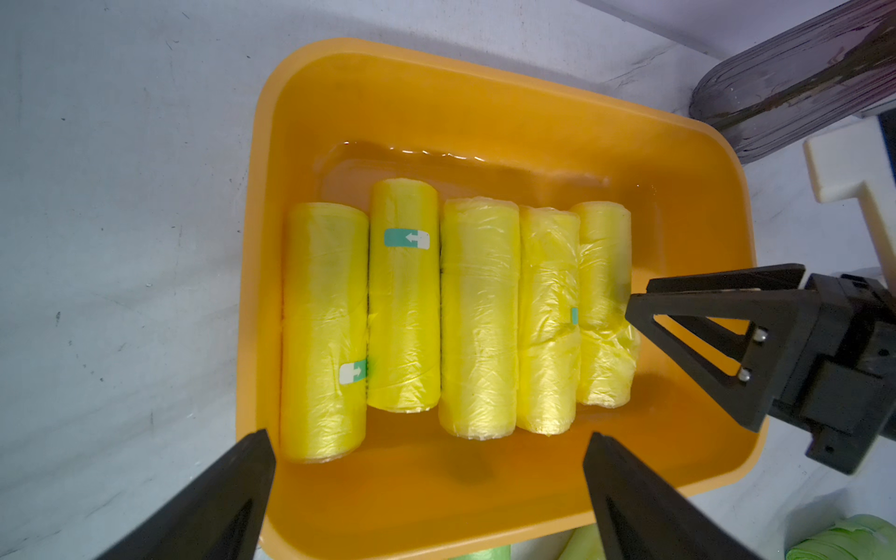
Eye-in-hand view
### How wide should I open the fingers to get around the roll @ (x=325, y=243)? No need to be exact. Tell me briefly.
About 0.04 m across.

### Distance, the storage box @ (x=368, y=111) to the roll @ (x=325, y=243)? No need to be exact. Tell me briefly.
About 0.09 m apart.

